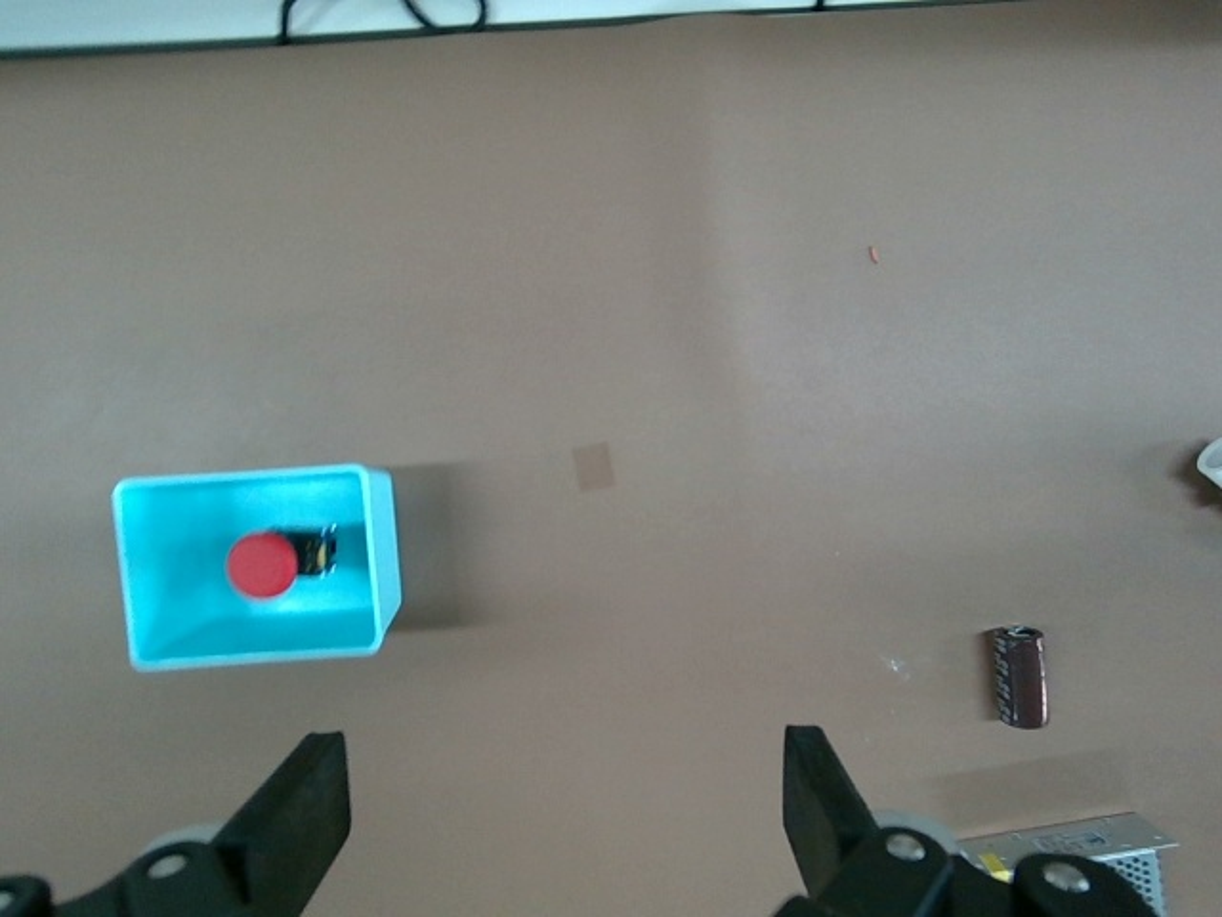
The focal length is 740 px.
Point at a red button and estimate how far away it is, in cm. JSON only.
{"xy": [260, 564], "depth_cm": 41.0}
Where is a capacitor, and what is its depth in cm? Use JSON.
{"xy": [1020, 682], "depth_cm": 48.0}
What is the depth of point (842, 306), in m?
0.49
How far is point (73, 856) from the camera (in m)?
0.50
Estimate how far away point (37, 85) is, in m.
0.47
